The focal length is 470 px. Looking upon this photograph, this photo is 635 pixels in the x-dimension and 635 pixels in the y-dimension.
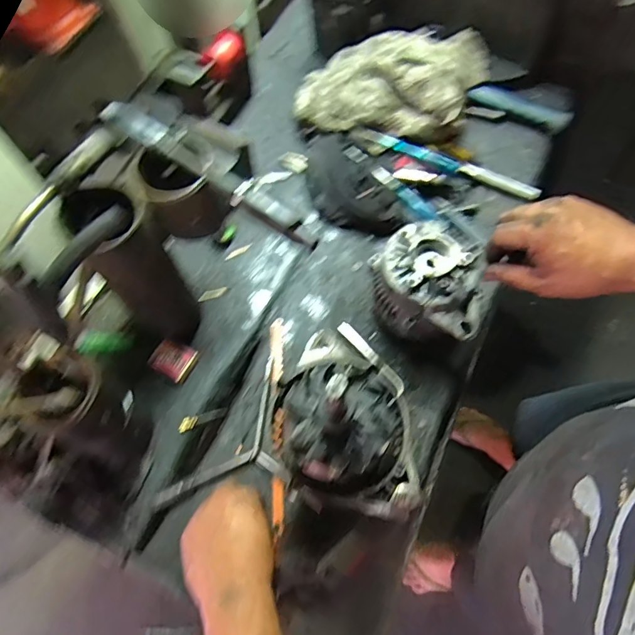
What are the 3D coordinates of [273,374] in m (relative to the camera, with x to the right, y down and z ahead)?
(-0.059, 0.077, 0.633)

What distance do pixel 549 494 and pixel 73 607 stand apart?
1.47 meters

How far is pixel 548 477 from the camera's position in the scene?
0.37 metres

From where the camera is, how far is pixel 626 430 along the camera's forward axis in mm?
310

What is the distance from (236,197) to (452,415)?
412mm

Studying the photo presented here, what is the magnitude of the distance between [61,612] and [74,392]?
121.3cm

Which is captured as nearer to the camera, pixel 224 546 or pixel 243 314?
pixel 224 546

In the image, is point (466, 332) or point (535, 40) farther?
point (535, 40)

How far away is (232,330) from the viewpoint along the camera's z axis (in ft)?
2.20

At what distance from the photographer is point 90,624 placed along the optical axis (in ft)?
4.26

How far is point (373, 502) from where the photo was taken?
0.41 meters

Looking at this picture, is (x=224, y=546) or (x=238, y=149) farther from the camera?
(x=238, y=149)

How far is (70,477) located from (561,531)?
0.53m

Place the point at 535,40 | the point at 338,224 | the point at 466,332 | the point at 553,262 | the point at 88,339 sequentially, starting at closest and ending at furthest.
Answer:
1. the point at 553,262
2. the point at 466,332
3. the point at 88,339
4. the point at 338,224
5. the point at 535,40

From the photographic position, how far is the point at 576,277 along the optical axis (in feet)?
1.37

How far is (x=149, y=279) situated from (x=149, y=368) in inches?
5.81

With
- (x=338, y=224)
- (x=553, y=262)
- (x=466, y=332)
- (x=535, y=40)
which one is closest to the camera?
(x=553, y=262)

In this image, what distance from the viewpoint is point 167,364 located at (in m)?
0.63

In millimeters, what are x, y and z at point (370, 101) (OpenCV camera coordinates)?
(82, -333, 721)

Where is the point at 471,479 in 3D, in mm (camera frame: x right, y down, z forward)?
(450, 474, 1364)

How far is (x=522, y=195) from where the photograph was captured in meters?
0.74

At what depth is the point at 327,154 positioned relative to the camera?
2.364 ft

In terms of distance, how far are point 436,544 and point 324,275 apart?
0.93 meters
